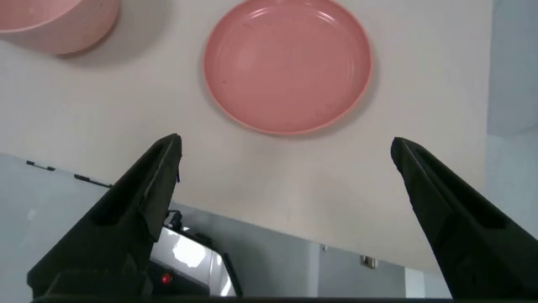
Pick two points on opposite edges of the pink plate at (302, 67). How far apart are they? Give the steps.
Real size: about 17.9 cm
Endpoints: (204, 67), (371, 67)
Apparent size = 371 - 204 = 167 px
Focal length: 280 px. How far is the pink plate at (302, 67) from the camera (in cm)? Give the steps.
Distance from the camera = focal length * real size / apparent size = 280 * 17.9 / 167 = 30.0 cm
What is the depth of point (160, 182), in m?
0.098
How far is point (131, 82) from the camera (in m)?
0.309
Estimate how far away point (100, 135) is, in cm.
28.8
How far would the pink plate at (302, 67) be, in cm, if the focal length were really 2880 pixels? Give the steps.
Distance from the camera = focal length * real size / apparent size = 2880 * 17.9 / 167 = 308.7 cm
